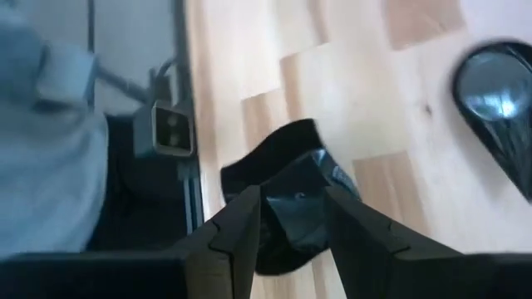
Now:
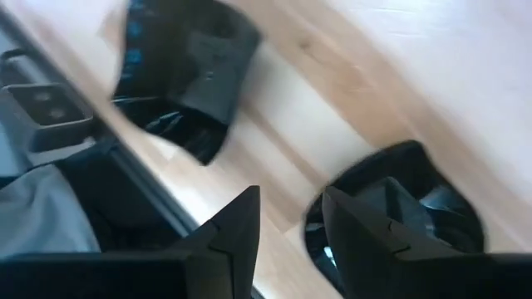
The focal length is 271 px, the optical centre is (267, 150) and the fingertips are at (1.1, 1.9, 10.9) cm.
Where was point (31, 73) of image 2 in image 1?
[173, 89]
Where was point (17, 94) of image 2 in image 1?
[158, 113]
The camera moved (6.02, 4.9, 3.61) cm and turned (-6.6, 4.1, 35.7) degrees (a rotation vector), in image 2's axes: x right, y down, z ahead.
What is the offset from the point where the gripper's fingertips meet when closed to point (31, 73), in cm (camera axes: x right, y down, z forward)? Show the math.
In image 1: (173, 89)
Lens distortion: small
Without the rotation = (173, 89) rotated by (6.6, -4.1, -35.7) degrees = (121, 132)
Parallax in x = 121 − 31 = 90 px
Pixels from centre = 121 − 267 = -146 px
Depth = (focal length × move right − pixels from centre × move ahead) ÷ parallax = (271 × 6.02 − (-146) × 3.61) ÷ 90 = (1631.42 − (-527.06)) ÷ 90 = 2158.48 ÷ 90 = 24.0 cm
Right of the camera ≈ -21.2 cm
Down from the camera ≈ -6.9 cm
Offset = (right, down, depth) − fingertips = (-21.2, -6.9, 24.0) − (1.1, 1.9, 10.9) = (-22.3, -8.8, 13.1) cm
Between the fingers? no
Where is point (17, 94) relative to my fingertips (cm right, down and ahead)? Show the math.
In image 1: (158, 113)
Lens distortion: small
Without the rotation = (158, 113) rotated by (6.6, -4.1, -35.7) degrees = (124, 161)
Parallax in x = 124 − 17 = 107 px
Pixels from centre = 124 − 267 = -143 px
Depth = (focal length × move right − pixels from centre × move ahead) ÷ parallax = (271 × 6.02 − (-143) × 3.61) ÷ 107 = (1631.42 − (-516.23)) ÷ 107 = 2147.65 ÷ 107 = 20.1 cm
Right of the camera ≈ -18.8 cm
Down from the camera ≈ -4.2 cm
Offset = (right, down, depth) − fingertips = (-18.8, -4.2, 20.1) − (1.1, 1.9, 10.9) = (-19.9, -6.1, 9.2) cm
Between the fingers? no
